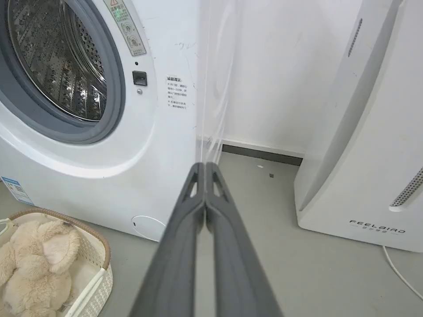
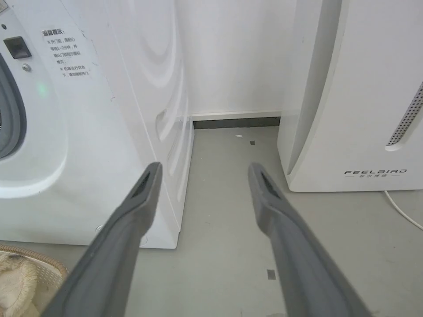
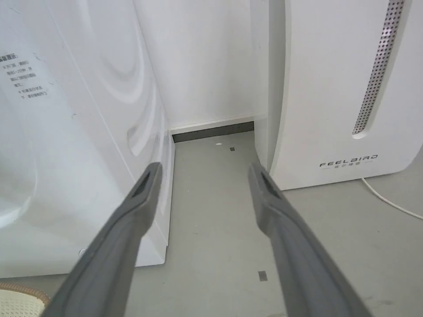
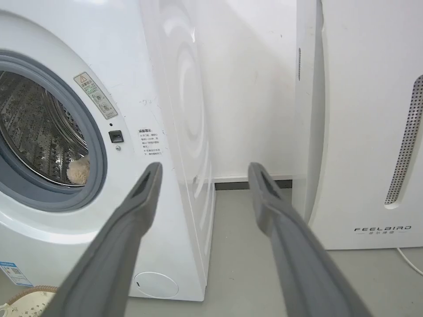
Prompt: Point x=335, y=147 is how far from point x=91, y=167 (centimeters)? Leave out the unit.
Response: 51.3

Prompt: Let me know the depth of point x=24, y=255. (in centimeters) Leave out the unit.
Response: 54.1

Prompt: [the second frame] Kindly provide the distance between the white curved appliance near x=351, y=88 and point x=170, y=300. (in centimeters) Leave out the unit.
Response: 54.5

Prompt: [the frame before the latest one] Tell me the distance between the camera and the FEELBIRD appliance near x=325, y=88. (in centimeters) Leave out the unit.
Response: 41.1

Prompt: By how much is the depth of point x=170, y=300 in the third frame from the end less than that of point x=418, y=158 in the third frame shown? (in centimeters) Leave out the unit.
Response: 18.7

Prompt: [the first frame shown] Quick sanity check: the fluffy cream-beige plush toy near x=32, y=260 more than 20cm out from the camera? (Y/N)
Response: Y

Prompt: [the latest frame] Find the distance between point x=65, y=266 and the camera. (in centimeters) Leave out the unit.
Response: 53.9

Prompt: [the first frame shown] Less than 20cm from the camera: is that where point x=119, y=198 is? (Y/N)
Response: N

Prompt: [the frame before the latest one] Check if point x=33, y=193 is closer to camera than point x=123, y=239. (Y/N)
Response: N

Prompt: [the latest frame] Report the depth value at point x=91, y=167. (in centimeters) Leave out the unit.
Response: 40.6

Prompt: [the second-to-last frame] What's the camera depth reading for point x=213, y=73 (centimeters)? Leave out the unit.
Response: 72.4

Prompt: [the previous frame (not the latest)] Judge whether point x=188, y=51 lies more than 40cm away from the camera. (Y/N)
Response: Y

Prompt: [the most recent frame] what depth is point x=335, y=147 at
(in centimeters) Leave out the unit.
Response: 48.7

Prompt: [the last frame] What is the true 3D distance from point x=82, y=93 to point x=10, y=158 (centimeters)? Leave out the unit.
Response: 35.0

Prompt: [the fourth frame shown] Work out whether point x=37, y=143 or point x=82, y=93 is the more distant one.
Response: point x=37, y=143

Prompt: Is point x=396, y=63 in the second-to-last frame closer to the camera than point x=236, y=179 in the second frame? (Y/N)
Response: Y

